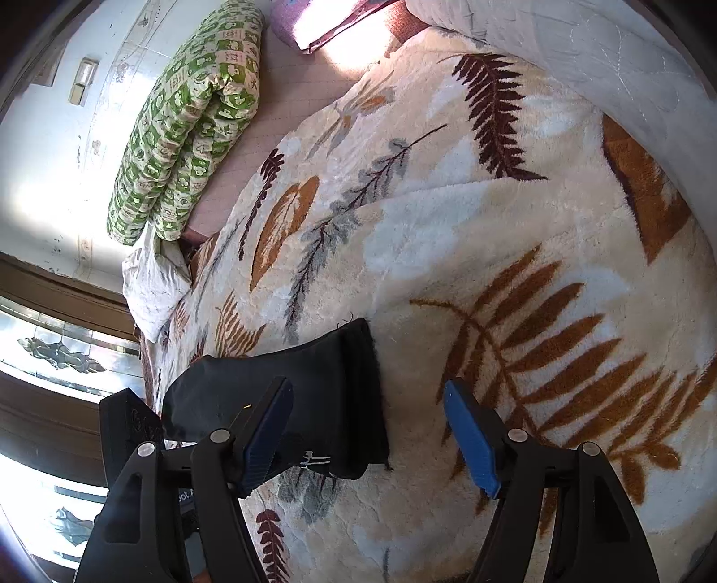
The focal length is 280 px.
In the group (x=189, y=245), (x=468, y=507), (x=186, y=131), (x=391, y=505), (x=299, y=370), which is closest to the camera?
(x=468, y=507)

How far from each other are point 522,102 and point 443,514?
0.965 feet

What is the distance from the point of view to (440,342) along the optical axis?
157 millimetres

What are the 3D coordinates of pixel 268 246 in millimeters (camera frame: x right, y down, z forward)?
(-133, -84, 352)

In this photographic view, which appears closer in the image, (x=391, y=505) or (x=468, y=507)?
(x=468, y=507)

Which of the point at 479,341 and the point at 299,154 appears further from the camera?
the point at 299,154

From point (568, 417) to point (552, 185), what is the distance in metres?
0.131

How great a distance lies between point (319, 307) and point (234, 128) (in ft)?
1.210

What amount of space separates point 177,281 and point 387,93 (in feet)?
2.108

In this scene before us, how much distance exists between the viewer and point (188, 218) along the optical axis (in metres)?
0.555

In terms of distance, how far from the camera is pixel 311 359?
20.5cm

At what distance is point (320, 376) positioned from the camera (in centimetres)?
19.1

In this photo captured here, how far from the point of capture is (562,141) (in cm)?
12.5

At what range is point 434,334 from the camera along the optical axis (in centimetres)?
16.1

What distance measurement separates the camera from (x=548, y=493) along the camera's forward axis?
0.088 metres

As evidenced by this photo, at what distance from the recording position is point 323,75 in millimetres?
334

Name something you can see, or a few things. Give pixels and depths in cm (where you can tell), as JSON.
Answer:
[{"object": "pants", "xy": [314, 394]}, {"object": "rolled green patterned quilt", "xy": [187, 116], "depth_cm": 27.3}, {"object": "white pillow", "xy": [152, 283], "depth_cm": 59.1}, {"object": "cream blanket", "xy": [447, 215], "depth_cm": 17.4}]

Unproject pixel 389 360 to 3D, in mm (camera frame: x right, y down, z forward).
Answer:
(15, 34, 178)
